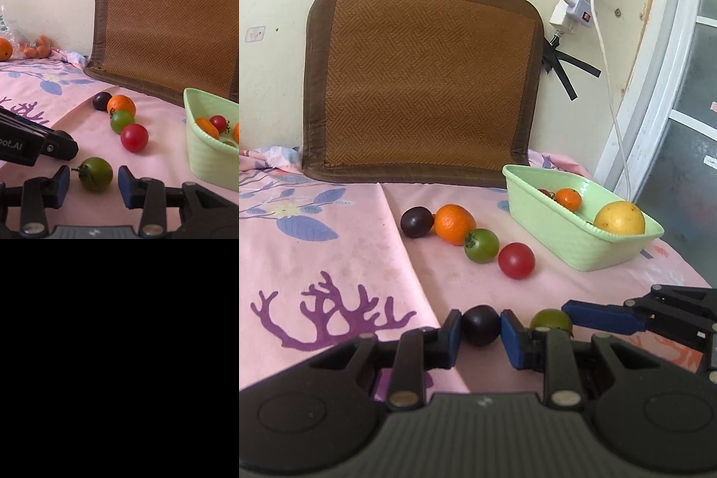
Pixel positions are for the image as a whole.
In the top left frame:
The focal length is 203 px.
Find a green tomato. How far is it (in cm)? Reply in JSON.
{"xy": [96, 174], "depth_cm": 14.1}
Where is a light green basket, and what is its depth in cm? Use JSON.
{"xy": [230, 174], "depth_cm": 15.6}
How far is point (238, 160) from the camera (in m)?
0.14
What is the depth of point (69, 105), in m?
0.29
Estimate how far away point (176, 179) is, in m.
0.18
